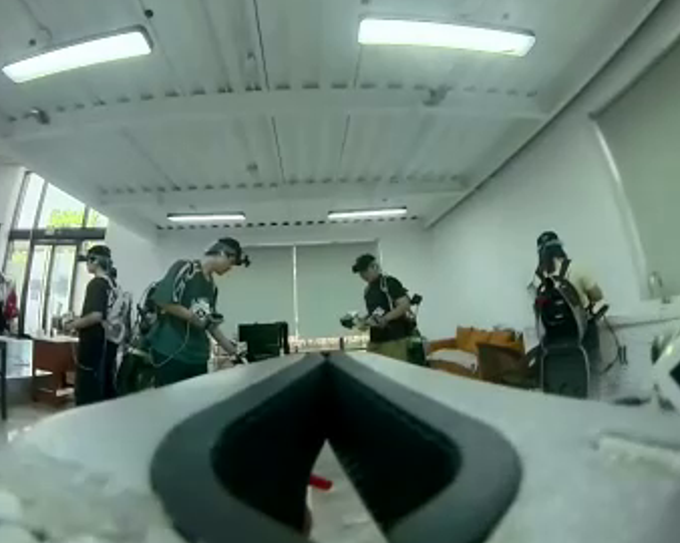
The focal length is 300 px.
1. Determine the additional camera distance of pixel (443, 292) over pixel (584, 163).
3.24 m
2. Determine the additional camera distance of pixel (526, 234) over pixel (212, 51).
1.83 m
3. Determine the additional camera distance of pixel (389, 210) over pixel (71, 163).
1.68 m
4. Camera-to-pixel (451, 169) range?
3.98 m
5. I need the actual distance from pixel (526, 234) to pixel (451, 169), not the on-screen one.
1.32 m
